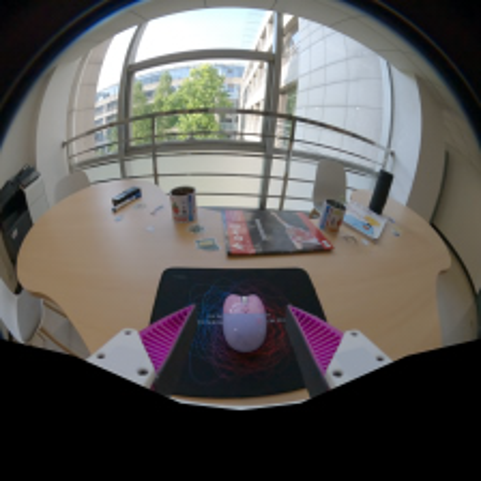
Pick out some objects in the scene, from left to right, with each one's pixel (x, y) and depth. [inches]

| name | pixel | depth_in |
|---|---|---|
| mug | [183, 205] | 18.8 |
| small paper sticker | [196, 228] | 19.3 |
| small paper sticker | [209, 245] | 17.2 |
| black mouse pad | [211, 368] | 8.3 |
| pink computer mouse | [243, 316] | 9.8 |
| red magazine | [245, 232] | 18.9 |
| white chair | [329, 177] | 53.9 |
| mug | [331, 211] | 19.3 |
| white booklet | [359, 217] | 24.4 |
| black cylindrical bottle | [385, 179] | 24.3 |

